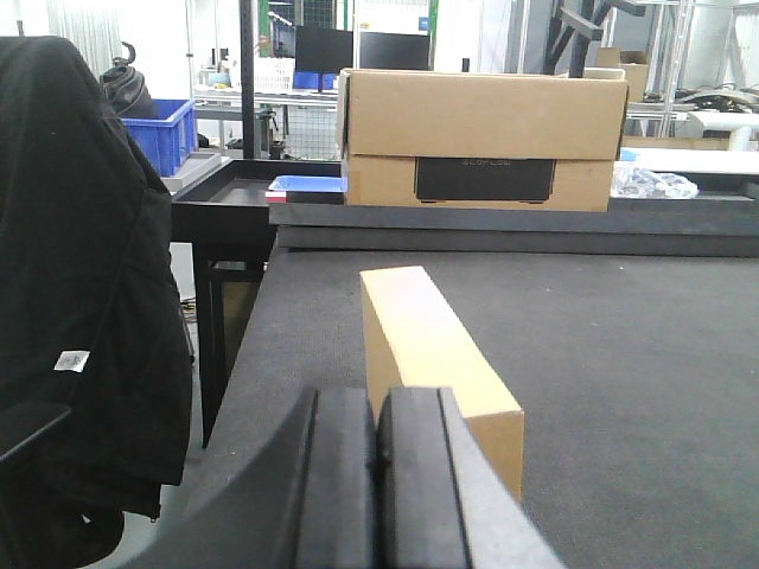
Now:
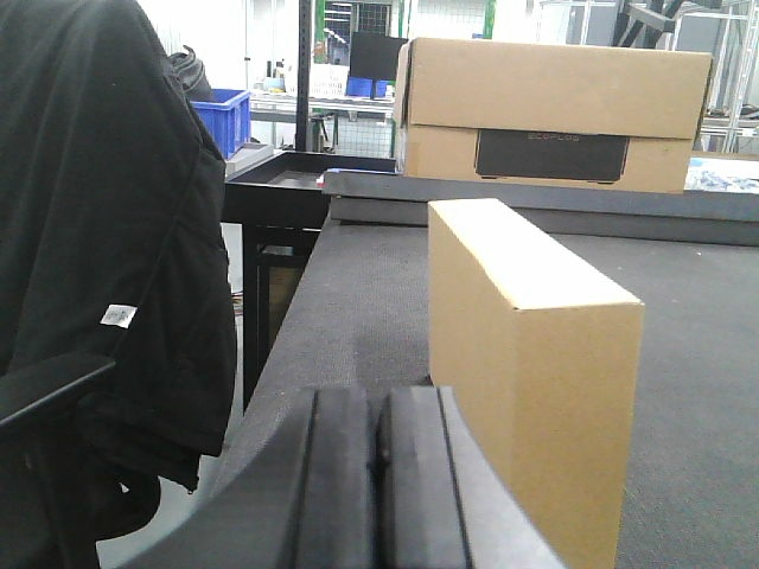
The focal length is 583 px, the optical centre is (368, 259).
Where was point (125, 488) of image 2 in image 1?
[87, 520]
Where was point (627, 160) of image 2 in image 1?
[555, 181]
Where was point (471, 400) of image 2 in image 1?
hidden
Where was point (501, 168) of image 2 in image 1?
[438, 193]
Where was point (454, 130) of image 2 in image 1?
[393, 159]
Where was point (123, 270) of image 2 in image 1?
[74, 316]
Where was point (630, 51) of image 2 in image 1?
[554, 79]
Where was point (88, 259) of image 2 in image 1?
[37, 306]
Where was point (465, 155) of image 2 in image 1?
[405, 182]
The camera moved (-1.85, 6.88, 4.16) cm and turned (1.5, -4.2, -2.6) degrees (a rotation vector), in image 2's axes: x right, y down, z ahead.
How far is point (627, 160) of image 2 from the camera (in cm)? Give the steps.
In image 1: (555, 181)
Lens distortion: small
Without the rotation = (555, 181) rotated by (-1.5, 4.2, 2.6) degrees = (606, 204)
Shift in y = 204 - 160 = 44 px
Pixels from centre = 204 - 259 = -55 px
Depth = (focal length × move down - pixels from centre × move ahead) / shift = (583 × 6.88 - (-55) × 4.16) / 44 = (4011.04 - (-228.8)) / 44 = 4239.84 / 44 = 96.4 cm
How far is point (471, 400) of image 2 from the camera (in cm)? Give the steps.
In image 1: hidden, so can't triangulate
Depth ≈ 32.3 cm
